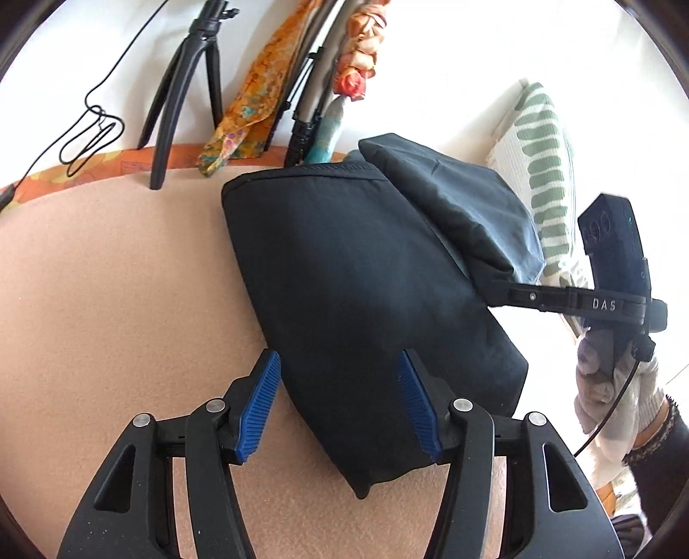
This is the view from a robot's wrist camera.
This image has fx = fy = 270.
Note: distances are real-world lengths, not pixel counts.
Prompt: Please estimate how far pixel [181, 102] lies from pixel [447, 170].
Response: About 339 mm.

Prompt: If you stretched a string from pixel [229, 263] straight to pixel [525, 265], how long would it be?
Response: approx 339 mm

Prompt: What's the camera depth reading for pixel [399, 275]?
Response: Somewhere near 193 mm.

Prompt: Pixel [525, 265] — depth?
Response: Pixel [525, 265] sits about 283 mm away.

